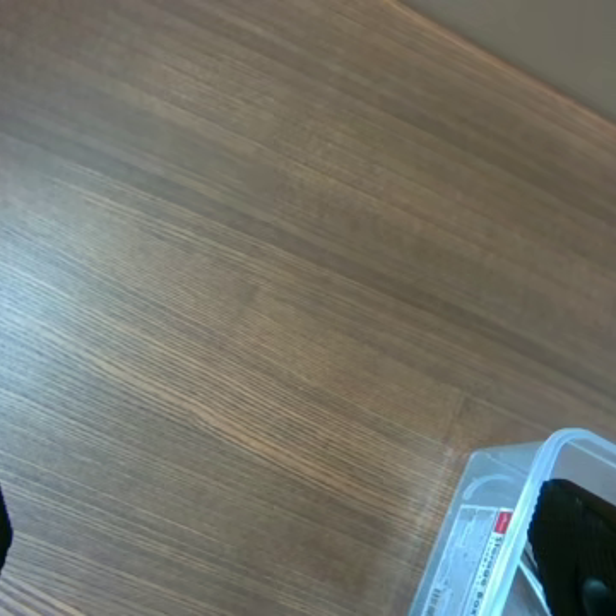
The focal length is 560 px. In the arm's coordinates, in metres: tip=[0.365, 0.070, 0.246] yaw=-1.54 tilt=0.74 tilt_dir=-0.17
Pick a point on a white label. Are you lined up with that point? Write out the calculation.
White label: pixel (481, 524)
Spot straight below the gripper: (196, 472)
Error right in the image ≈ 0.156 m
Error up in the image ≈ -0.026 m
Image right, in the arm's axes = (cos(yaw), sin(yaw)) = (cos(-1.54), sin(-1.54)) = (0.031, -1.000)
Image up, in the arm's axes = (-sin(yaw), cos(yaw)) = (1.000, 0.031)
Move = error right × image right + error up × image up = 0.156 × (0.031, -1.000) + (-0.026) × (1.000, 0.031) = (-0.021, -0.157) m
Target = tip + move = (0.365, 0.070) + (-0.021, -0.157) = (0.344, -0.087) m
Distance to move = √((-0.021)² + (-0.157)²) = 0.158 m
Lined up (within 0.02 m)? 0.158 ≥ 0.02, so no
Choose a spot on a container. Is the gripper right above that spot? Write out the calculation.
Container: pixel (481, 582)
Spot straight below the gripper: (196, 472)
Error right in the image ≈ 0.142 m
Error up in the image ≈ -0.050 m
Image right, in the arm's axes = (cos(yaw), sin(yaw)) = (cos(-1.54), sin(-1.54)) = (0.031, -1.000)
Image up, in the arm's axes = (-sin(yaw), cos(yaw)) = (1.000, 0.031)
Move = error right × image right + error up × image up = 0.142 × (0.031, -1.000) + (-0.050) × (1.000, 0.031) = (-0.046, -0.144) m
Target = tip + move = (0.365, 0.070) + (-0.046, -0.144) = (0.319, -0.074) m
Distance to move = √((-0.046)² + (-0.144)²) = 0.151 m
Lined up (within 0.02 m)? 0.151 ≥ 0.02, so no
